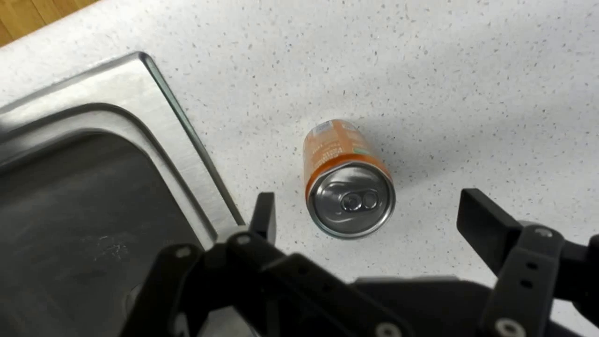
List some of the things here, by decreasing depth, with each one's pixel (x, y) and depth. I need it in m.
- stainless steel sink: [102, 170], 0.435 m
- orange soda can: [350, 192], 0.207 m

